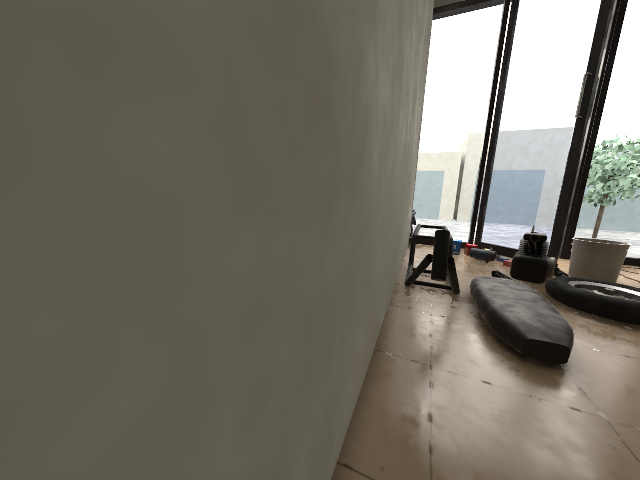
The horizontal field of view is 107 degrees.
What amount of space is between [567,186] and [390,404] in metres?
1.976

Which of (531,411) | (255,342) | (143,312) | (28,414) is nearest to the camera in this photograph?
(28,414)

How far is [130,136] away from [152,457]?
118 mm

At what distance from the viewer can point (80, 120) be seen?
0.206 ft

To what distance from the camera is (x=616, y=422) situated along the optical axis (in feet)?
1.584

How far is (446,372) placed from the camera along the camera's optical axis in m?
0.607

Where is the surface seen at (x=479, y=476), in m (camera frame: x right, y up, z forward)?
(0.256, -0.379, 0.377)

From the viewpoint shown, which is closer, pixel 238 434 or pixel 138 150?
pixel 138 150

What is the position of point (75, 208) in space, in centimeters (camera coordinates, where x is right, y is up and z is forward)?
(-6.6, 0.9, 6.4)

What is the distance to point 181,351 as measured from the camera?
98 mm

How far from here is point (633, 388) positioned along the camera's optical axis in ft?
1.893

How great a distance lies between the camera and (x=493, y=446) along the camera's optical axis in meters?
0.425

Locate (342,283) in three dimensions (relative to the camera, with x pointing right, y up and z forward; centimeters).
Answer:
(3.0, -5.8, 31.2)

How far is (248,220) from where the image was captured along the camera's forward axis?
0.128m

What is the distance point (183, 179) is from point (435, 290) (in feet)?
4.204

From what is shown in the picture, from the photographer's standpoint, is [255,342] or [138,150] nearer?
[138,150]

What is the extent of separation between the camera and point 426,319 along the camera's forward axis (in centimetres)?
87.8

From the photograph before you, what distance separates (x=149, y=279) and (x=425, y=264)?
0.986 meters

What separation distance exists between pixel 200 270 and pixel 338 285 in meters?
0.212

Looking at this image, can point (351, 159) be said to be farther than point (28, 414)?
Yes

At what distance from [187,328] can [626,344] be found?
1282 mm

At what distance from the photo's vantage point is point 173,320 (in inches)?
3.68

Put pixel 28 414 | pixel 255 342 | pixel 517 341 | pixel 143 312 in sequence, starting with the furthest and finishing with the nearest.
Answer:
pixel 517 341 → pixel 255 342 → pixel 143 312 → pixel 28 414
